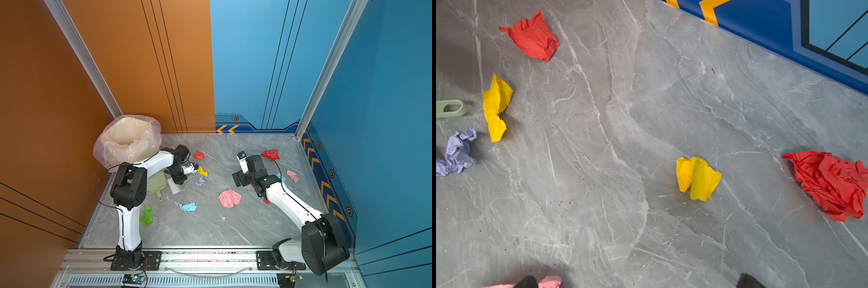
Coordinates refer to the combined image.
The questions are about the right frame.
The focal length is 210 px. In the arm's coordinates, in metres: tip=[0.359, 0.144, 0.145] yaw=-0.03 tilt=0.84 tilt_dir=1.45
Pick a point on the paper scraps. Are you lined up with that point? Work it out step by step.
Paper scraps: at (698, 178)
Going straight down, the gripper lands at: (622, 267)
Error right in the image ≈ 0.088 m
Error up in the image ≈ 0.091 m
Image right, in the arm's axes = (cos(yaw), sin(yaw)) = (cos(-0.03), sin(-0.03)) = (1.000, -0.030)
Image up, in the arm's axes = (-sin(yaw), cos(yaw)) = (0.030, 1.000)
Move = error right × image right + error up × image up = 0.088 × (1.000, -0.030) + 0.091 × (0.030, 1.000) = (0.091, 0.088) m
New position = tip + move = (0.359, 0.144) + (0.091, 0.088) = (0.450, 0.232) m
Distance to move = √(0.091² + 0.088²) = 0.127 m
Lined up (within 0.02 m)? 0.127 ≥ 0.02, so no
